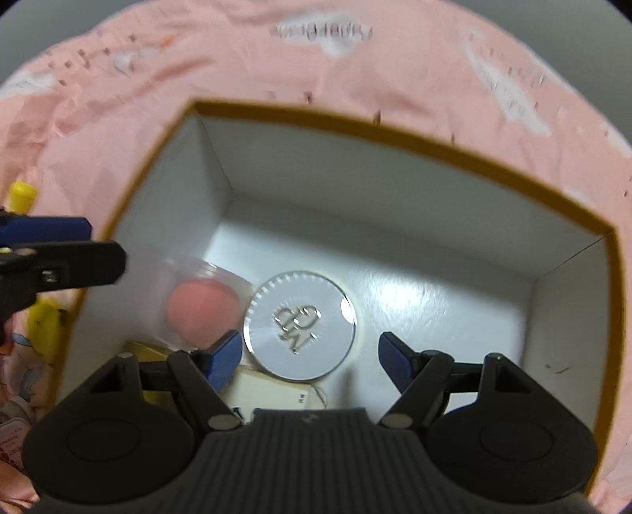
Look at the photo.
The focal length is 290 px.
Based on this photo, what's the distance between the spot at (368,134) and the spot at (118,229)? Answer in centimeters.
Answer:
Best guess: 14 cm.
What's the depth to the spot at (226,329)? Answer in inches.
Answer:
Around 7 in.
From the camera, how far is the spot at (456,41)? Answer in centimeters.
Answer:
Its depth is about 33 cm.
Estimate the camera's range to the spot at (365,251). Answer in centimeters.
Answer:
It's roughly 23 cm from the lens.
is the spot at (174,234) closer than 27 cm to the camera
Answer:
Yes.
